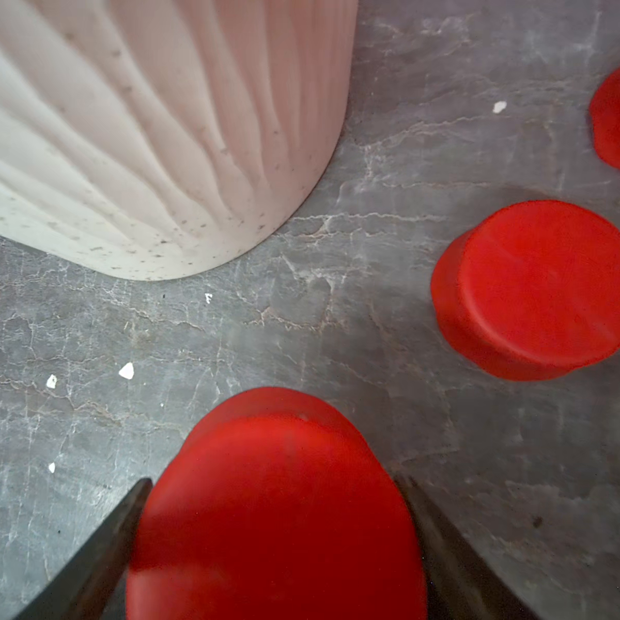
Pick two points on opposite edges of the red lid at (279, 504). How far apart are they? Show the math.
Physical span ≈ 5.8 cm
Edges: (146, 504), (404, 504)
Span in the image = 404 − 146 = 258 px
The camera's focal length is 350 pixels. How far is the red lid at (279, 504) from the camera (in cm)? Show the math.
Depth = focal length × physical span / span in the image = 350 × 5.8 / 258 = 7.9 cm
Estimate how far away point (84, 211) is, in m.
0.115
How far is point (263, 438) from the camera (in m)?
0.082
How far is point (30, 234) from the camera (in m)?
0.131
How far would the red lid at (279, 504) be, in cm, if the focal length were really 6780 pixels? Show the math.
Depth = focal length × physical span / span in the image = 6780 × 5.8 / 258 = 152.4 cm
